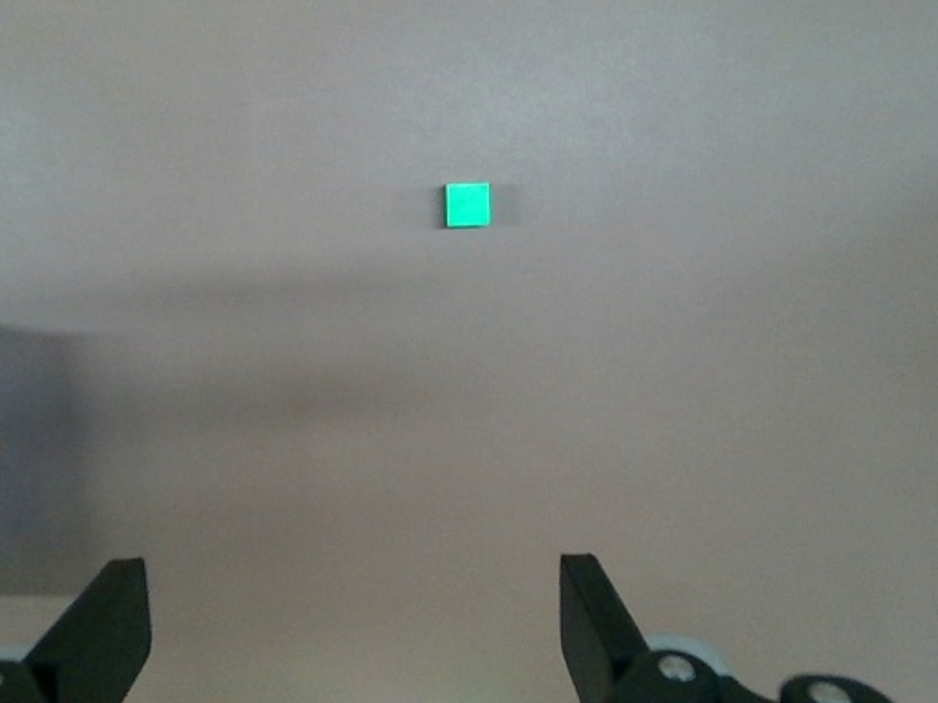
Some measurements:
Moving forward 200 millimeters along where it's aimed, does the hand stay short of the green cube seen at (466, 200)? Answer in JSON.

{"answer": true}

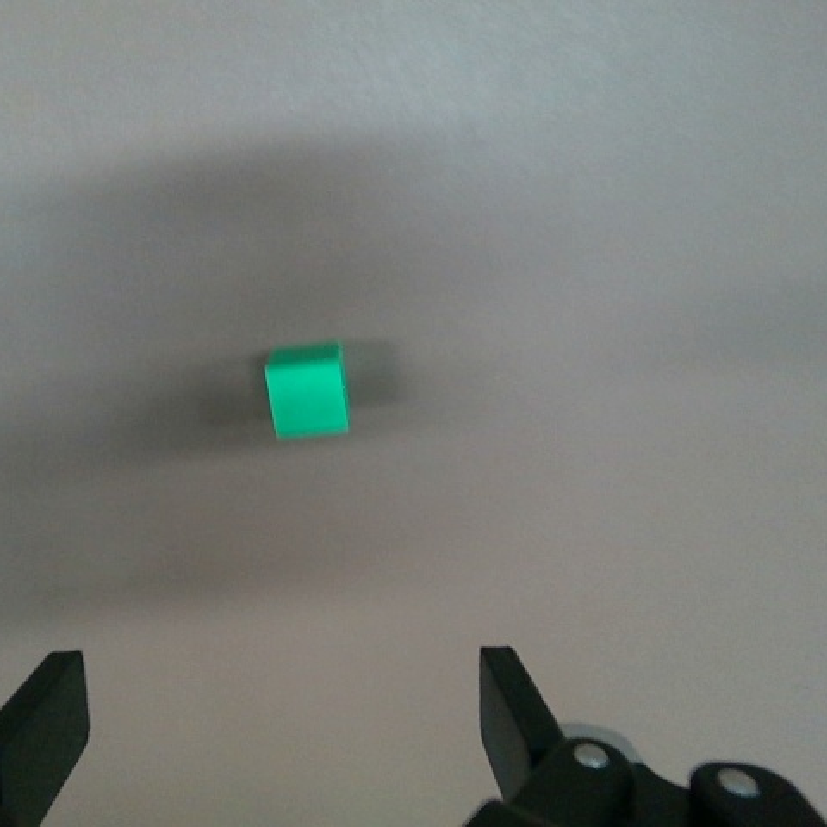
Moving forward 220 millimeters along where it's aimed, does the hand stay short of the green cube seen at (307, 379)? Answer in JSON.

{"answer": false}

